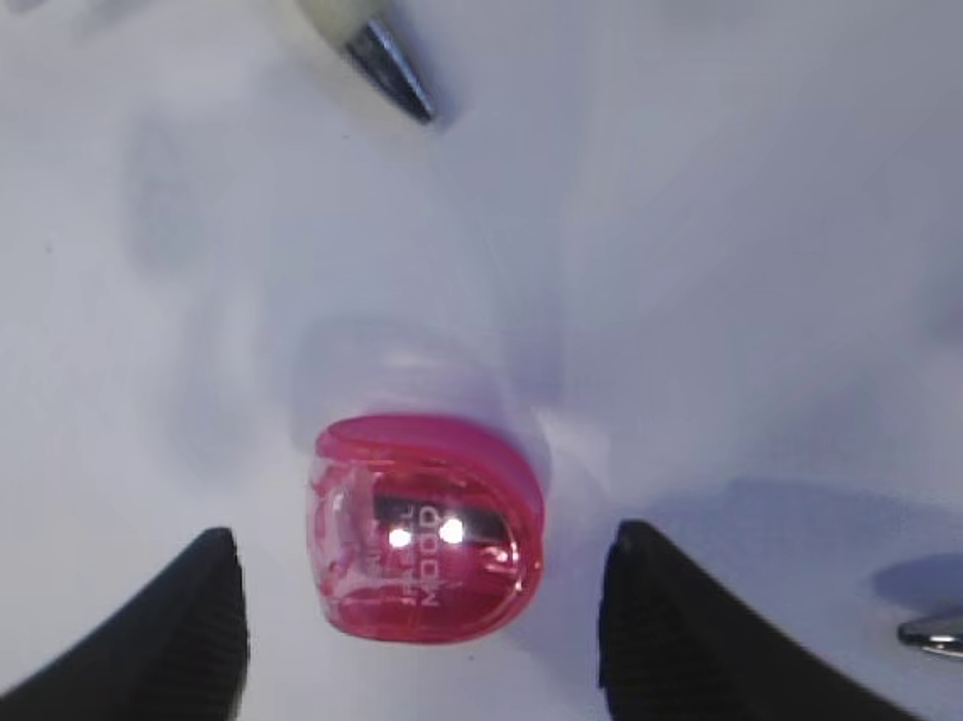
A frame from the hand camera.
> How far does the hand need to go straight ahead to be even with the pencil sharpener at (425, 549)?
It's 0.014 m.
